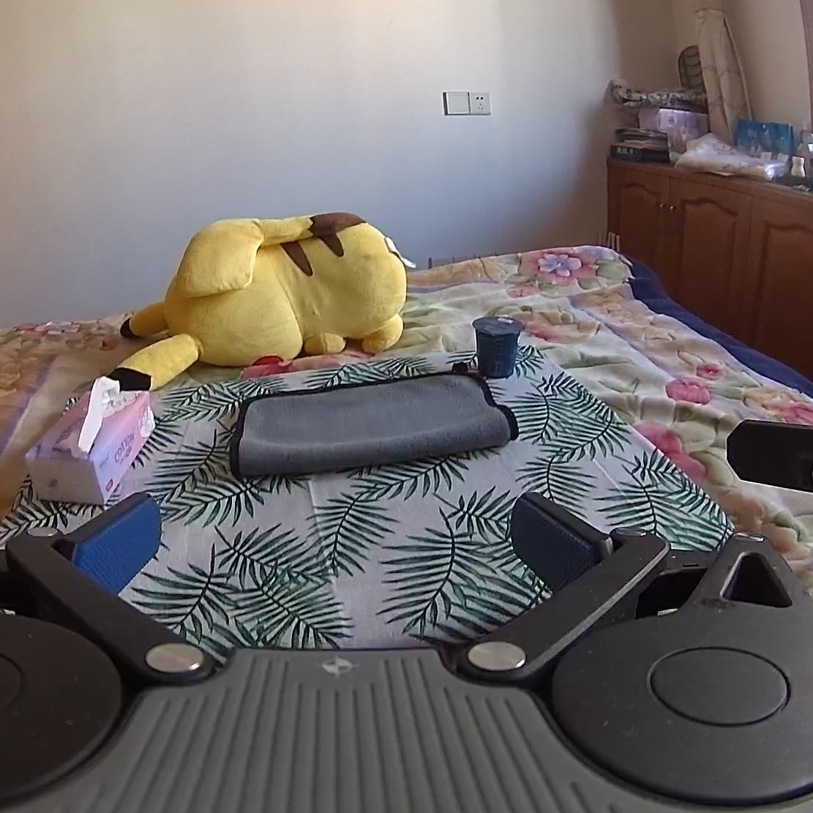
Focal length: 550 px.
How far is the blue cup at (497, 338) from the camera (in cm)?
71.3
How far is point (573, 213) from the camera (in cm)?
188.1
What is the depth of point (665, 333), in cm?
82.7
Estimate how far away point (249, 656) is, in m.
0.060
